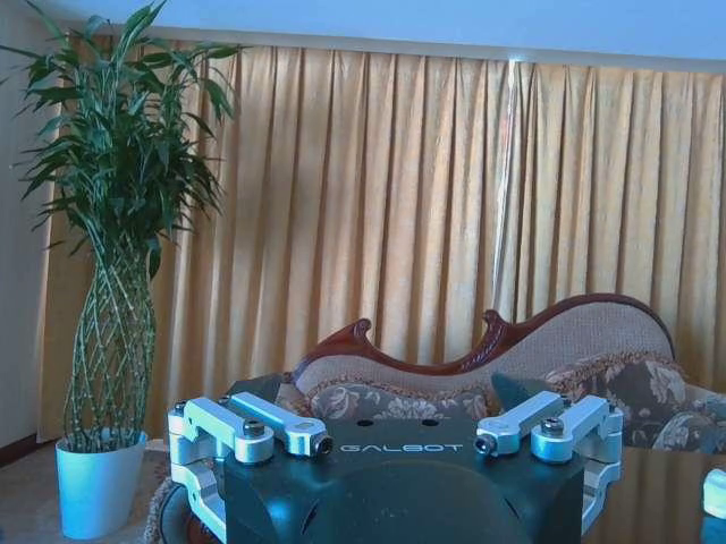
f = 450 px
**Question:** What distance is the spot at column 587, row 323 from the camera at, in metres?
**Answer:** 1.91 m

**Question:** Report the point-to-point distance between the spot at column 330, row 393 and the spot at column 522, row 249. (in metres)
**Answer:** 1.43 m

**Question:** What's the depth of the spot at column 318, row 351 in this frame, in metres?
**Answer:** 1.94 m

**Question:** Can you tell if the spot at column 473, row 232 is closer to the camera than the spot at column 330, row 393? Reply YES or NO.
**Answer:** NO

